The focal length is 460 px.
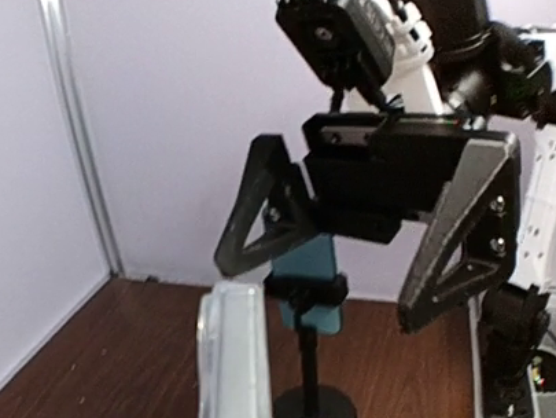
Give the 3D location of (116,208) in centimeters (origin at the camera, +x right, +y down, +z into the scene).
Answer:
(-34.1, -0.5, 93.5)

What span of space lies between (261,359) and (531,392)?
0.598m

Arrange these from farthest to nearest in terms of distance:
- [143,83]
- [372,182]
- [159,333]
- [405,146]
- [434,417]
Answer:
[143,83]
[159,333]
[434,417]
[372,182]
[405,146]

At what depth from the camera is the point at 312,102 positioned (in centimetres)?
73.5

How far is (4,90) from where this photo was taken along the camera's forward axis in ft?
2.266

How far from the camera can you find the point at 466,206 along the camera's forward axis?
162 mm

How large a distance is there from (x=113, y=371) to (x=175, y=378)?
107 mm

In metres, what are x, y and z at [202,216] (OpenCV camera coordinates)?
(-0.145, 0.014, 0.883)

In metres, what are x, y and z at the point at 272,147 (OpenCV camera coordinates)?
(-0.003, -0.032, 0.240)

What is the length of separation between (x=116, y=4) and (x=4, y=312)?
1.901 feet

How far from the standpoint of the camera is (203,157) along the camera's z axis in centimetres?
83.1

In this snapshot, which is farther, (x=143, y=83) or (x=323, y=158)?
(x=143, y=83)

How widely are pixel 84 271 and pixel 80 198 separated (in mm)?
151

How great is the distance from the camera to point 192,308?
0.798 m

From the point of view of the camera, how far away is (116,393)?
0.606 m

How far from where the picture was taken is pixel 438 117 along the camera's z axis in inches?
8.18

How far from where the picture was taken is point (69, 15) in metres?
0.779

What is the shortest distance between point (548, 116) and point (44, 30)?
2.796ft

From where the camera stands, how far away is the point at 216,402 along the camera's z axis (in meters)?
0.067

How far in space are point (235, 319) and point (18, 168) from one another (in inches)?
30.97

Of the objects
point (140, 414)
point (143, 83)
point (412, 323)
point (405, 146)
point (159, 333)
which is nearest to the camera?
point (412, 323)

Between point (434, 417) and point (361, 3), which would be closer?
point (361, 3)

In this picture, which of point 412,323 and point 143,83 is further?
point 143,83
